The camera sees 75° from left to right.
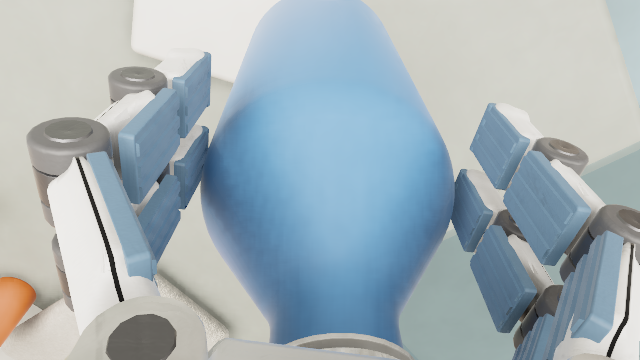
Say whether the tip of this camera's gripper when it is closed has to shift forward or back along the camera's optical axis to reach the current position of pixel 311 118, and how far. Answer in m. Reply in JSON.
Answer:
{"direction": "back", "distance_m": 0.019}

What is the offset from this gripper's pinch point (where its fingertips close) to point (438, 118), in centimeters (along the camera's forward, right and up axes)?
(37.8, 14.2, 6.7)

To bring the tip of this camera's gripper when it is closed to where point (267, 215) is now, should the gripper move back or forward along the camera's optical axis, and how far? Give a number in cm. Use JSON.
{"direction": "back", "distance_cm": 2.6}

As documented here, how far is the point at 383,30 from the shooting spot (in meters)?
0.238

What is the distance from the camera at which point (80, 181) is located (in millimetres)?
75

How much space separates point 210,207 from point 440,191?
0.079m

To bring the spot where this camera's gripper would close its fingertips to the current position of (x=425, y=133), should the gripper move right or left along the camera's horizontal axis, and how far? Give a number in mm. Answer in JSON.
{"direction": "right", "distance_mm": 28}

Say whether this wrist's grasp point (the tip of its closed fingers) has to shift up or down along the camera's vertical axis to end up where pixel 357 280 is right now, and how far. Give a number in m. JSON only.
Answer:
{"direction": "down", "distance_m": 0.037}

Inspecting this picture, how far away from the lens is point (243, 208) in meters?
0.129

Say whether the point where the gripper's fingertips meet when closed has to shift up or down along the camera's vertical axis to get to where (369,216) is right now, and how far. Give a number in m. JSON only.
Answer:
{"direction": "down", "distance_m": 0.021}

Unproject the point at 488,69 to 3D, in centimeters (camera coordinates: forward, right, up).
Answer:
(49.1, 19.8, 13.0)

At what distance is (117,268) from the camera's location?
6.3 centimetres

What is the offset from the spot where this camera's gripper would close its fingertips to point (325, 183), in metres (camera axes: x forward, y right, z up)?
(-0.028, -0.006, -0.011)

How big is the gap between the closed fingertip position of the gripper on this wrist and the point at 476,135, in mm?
50

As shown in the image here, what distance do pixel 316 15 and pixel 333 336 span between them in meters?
0.165

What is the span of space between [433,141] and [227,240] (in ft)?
0.251

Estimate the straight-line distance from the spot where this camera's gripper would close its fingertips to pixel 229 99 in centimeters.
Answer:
5.8

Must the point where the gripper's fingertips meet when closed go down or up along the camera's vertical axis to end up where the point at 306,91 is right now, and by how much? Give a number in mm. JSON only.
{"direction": "up", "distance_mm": 18}

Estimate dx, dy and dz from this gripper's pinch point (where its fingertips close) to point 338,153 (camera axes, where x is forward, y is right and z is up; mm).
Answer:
(-24, -2, -2)

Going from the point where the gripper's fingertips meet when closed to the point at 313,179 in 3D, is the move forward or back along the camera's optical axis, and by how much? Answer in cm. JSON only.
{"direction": "back", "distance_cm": 2.7}
